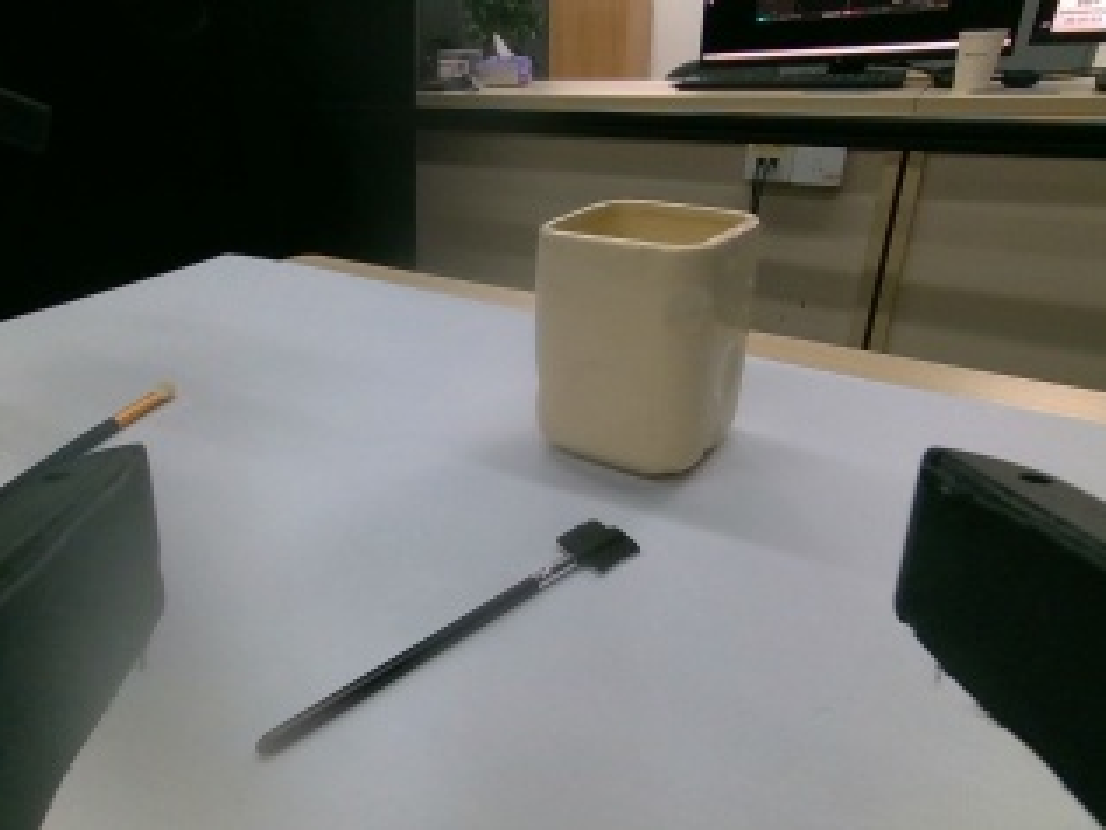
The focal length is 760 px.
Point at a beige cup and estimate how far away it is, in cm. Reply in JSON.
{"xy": [645, 264], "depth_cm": 30.7}
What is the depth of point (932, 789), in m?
0.205
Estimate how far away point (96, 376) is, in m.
0.491
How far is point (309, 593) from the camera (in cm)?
29.2
